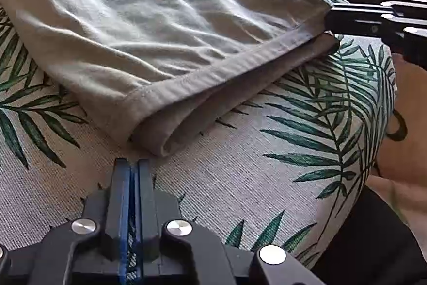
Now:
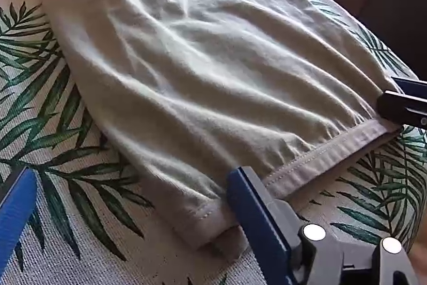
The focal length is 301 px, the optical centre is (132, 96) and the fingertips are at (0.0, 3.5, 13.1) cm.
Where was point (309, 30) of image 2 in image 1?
out of view
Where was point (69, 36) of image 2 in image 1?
[14, 8]
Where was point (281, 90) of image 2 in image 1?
[195, 22]
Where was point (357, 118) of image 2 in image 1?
[275, 33]
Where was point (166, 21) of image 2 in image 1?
out of view
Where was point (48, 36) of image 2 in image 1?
[2, 13]
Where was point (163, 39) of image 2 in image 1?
out of view
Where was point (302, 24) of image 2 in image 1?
out of view
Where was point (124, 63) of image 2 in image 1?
[55, 18]
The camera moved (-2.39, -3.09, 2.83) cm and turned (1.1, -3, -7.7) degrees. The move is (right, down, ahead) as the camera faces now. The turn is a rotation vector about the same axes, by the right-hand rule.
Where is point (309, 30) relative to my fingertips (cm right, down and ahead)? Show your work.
Match in image 1: out of view, so can't triangulate
Depth ≈ 18.7 cm
Right of the camera ≈ 12.9 cm
Down from the camera ≈ -4.8 cm
From the fingertips = (right, down, depth) - fingertips = (12.9, -4.8, 18.7) - (0.0, 3.5, 13.1) = (12.9, -8.3, 5.6) cm
Is that point where the fingertips would close? no
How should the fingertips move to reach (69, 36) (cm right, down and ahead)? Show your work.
Match in image 1: (14, 8)
Lens distortion: too large to triangulate
Depth ≈ 15.9 cm
Right of the camera = (x - centre x) · depth / focal length = (69 - 132) · 15.9 / 301 = -3.3 cm
Down from the camera = (y - centre y) · depth / focal length = (36 - 96) · 15.9 / 301 = -3.2 cm
From the fingertips = (right, down, depth) - fingertips = (-3.3, -3.2, 15.9) - (0.0, 3.5, 13.1) = (-3.3, -6.7, 2.8) cm
Is that point where the fingertips would close? no
